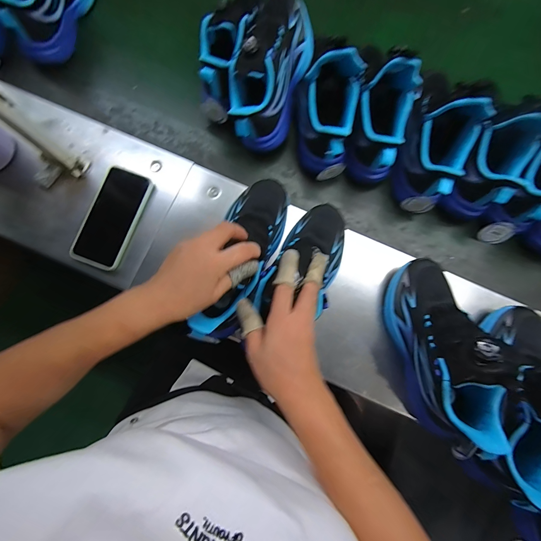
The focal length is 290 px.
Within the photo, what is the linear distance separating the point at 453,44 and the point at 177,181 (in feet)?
2.02

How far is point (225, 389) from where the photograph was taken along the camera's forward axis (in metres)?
0.41

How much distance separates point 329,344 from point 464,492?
2.636 ft

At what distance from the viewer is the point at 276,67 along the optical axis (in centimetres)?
41.8

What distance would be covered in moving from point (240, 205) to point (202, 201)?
0.292 feet

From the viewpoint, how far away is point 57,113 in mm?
498

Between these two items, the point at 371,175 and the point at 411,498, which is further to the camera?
the point at 411,498

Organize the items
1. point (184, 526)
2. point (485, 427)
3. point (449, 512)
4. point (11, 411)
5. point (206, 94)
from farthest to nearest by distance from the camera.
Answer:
1. point (449, 512)
2. point (206, 94)
3. point (485, 427)
4. point (11, 411)
5. point (184, 526)

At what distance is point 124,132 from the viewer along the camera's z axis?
1.673 feet

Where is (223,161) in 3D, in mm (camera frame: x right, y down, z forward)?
(-83, -194, 512)

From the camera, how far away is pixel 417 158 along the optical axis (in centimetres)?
44.4

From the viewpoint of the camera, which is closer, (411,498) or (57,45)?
(57,45)

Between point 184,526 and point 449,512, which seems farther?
point 449,512

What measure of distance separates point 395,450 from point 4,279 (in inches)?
56.72

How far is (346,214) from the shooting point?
50.4 centimetres

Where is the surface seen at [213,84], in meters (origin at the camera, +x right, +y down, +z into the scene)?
(-0.089, -0.291, 0.450)

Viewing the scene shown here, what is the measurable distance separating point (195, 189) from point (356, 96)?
287 millimetres

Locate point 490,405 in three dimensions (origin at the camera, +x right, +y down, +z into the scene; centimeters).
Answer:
(27.2, 16.7, 35.5)

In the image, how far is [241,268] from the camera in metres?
0.32

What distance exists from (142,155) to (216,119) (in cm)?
14.1

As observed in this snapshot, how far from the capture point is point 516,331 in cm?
40.4

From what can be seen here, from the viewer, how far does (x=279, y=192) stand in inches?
16.98

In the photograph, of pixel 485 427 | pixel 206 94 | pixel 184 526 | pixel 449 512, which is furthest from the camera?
pixel 449 512
